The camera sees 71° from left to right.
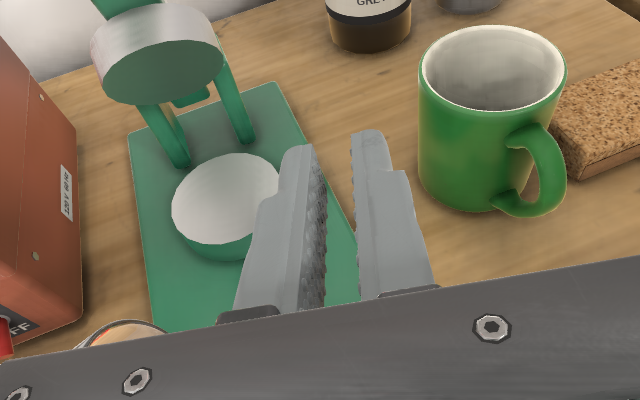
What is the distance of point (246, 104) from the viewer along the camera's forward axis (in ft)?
1.264

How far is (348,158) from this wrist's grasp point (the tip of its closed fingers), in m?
0.205

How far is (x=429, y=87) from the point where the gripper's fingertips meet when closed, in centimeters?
12.3

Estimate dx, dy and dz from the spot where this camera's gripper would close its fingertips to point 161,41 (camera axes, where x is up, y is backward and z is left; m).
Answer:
(0.061, -0.056, 0.080)

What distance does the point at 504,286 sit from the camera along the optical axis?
0.062 m

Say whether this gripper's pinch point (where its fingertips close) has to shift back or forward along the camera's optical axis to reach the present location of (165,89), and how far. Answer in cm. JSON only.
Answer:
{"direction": "forward", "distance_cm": 9.9}

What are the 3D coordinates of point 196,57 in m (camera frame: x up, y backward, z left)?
(0.074, -0.232, 0.064)

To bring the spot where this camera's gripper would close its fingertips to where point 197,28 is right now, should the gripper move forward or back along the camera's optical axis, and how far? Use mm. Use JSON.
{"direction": "forward", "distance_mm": 69}

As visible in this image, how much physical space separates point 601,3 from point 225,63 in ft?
1.189

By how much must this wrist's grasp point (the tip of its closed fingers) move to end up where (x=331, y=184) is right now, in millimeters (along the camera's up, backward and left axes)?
(-1, -191, -3)

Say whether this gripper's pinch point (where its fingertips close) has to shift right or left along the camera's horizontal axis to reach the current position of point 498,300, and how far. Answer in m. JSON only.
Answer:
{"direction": "right", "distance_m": 0.018}

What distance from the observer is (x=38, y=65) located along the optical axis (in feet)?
1.608

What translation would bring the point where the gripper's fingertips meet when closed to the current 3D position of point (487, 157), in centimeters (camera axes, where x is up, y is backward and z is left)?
(1.2, -10.6, -9.0)

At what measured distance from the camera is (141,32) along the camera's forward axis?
207 millimetres

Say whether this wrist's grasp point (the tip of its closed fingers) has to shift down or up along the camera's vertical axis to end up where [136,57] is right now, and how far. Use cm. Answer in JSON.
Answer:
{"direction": "up", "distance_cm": 5.5}

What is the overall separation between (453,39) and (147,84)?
7.19 inches

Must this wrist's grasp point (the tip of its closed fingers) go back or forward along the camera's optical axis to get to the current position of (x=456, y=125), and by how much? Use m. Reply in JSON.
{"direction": "forward", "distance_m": 0.094}

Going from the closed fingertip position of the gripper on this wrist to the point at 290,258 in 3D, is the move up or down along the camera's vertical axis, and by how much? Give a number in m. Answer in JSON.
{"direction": "down", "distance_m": 0.026}

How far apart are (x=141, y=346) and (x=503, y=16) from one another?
0.461m

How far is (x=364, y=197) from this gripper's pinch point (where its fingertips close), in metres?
0.041
